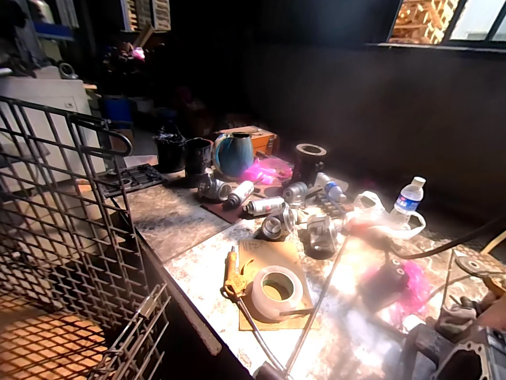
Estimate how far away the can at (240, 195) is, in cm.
90.8
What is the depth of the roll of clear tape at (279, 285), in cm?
54.3
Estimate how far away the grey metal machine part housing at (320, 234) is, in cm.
72.7
